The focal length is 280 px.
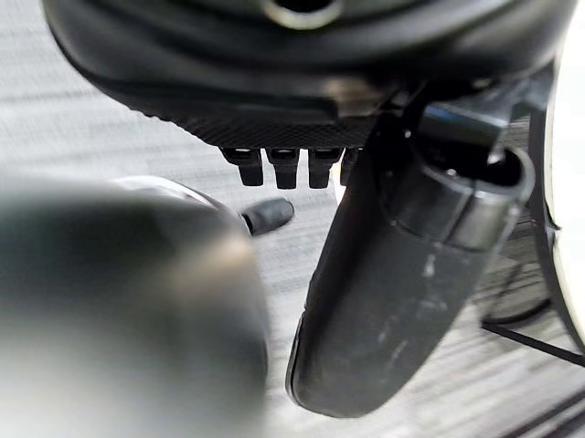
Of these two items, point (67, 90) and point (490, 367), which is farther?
point (490, 367)

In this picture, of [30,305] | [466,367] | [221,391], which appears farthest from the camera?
[466,367]

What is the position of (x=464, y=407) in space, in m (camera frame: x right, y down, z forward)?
(0.447, 0.505, 0.790)

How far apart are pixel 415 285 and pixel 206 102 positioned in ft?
0.175

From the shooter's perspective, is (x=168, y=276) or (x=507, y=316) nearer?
(x=168, y=276)

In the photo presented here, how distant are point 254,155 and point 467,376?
0.932 metres

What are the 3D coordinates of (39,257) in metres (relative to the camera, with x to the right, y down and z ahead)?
(-0.111, 0.011, 0.114)

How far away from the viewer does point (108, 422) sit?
0.343 ft

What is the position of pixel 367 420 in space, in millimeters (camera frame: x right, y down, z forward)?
(154, 483, 706)

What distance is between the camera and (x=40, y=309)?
103mm

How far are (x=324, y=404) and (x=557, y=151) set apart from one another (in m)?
0.403

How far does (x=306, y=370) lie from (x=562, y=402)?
1.292 m

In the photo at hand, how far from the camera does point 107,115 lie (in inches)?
20.59

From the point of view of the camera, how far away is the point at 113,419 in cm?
10.6

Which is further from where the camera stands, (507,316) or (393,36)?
(507,316)

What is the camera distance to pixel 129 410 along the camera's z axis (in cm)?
11.1

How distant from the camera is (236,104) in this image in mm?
52

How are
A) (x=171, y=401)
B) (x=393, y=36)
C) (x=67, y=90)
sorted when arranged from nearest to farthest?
(x=393, y=36) → (x=171, y=401) → (x=67, y=90)

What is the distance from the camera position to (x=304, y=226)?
0.629 metres

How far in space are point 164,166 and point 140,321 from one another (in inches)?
19.55

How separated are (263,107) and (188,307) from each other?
5.28 inches

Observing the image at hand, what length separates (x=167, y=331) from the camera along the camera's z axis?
139mm

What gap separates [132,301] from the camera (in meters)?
0.129
